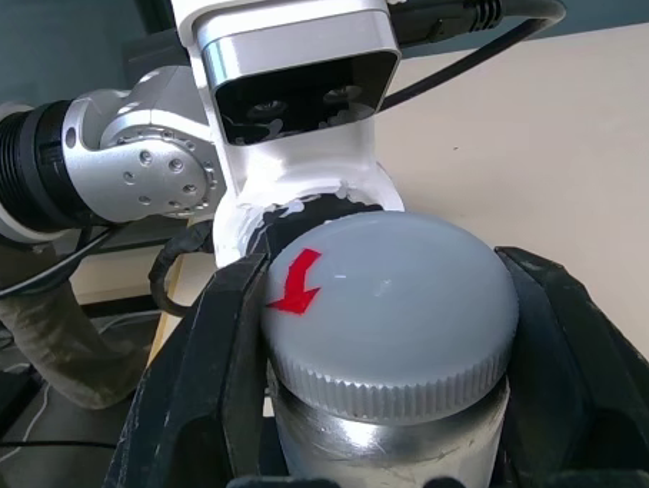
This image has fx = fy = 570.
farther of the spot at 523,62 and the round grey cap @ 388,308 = spot at 523,62
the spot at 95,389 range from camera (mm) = 1032
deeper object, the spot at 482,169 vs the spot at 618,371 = spot at 482,169
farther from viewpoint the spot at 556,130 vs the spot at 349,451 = spot at 556,130
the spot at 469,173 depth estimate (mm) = 463
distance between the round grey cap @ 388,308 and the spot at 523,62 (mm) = 604
